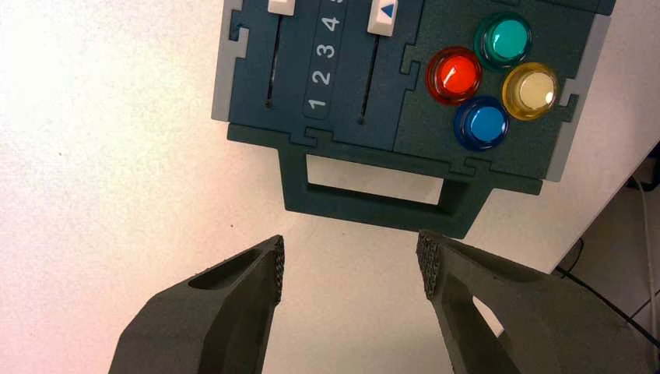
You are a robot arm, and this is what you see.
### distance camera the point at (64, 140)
Roughly 26.5 cm from the viewpoint.

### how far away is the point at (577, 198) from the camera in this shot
30.1 cm from the camera.

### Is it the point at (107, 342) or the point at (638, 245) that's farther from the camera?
The point at (638, 245) is more distant.

